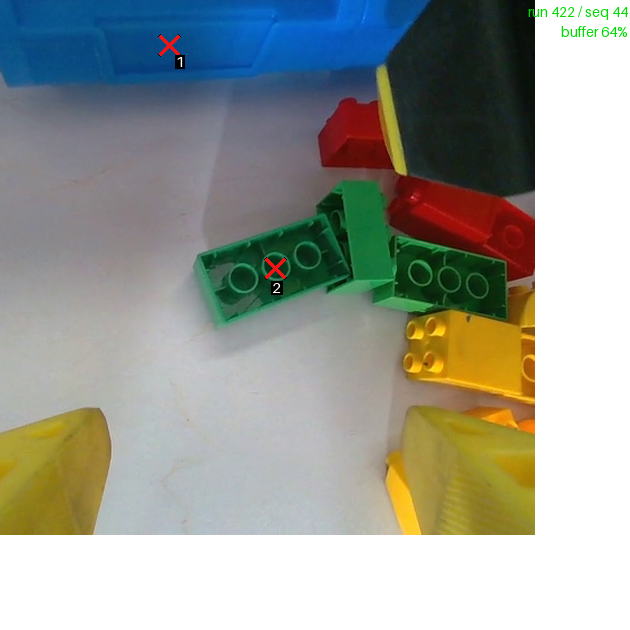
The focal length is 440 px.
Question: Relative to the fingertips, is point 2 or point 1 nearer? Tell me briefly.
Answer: The jaws are nearer to one of point 2 and point 1, namely point 2.

